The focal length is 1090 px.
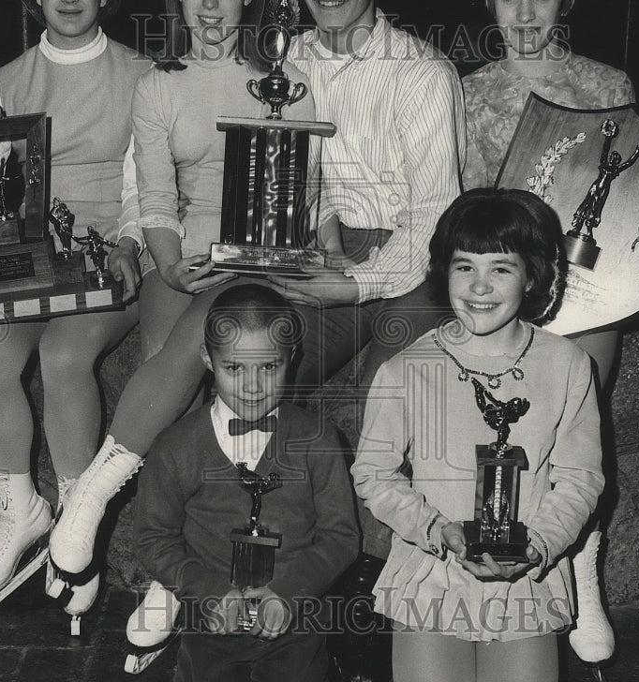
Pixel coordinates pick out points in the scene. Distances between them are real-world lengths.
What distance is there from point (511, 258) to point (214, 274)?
0.84 m

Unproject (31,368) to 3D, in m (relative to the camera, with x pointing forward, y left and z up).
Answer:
(3.50, 0.92, -0.09)

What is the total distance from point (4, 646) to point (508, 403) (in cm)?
171

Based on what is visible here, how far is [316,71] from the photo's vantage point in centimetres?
326

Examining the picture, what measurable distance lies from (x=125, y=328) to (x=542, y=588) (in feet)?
4.74

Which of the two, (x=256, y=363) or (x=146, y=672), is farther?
(x=146, y=672)

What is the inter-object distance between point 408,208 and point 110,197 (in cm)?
93

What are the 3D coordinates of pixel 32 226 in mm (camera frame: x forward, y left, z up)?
(3213, 847, 338)

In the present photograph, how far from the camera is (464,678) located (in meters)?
2.84

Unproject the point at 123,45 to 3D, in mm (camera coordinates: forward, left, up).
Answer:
(3334, 601, 905)

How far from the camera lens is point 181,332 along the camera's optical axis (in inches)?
117

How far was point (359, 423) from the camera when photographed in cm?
338

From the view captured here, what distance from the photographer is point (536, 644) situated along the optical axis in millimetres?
2802

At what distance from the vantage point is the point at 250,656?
275 centimetres

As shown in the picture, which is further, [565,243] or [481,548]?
[565,243]

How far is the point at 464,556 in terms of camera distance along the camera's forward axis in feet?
8.76

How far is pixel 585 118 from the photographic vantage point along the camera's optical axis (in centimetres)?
313

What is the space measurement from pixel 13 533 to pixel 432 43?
1979 mm

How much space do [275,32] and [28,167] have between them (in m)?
0.82

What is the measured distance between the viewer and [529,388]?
280cm

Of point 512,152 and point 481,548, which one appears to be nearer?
point 481,548
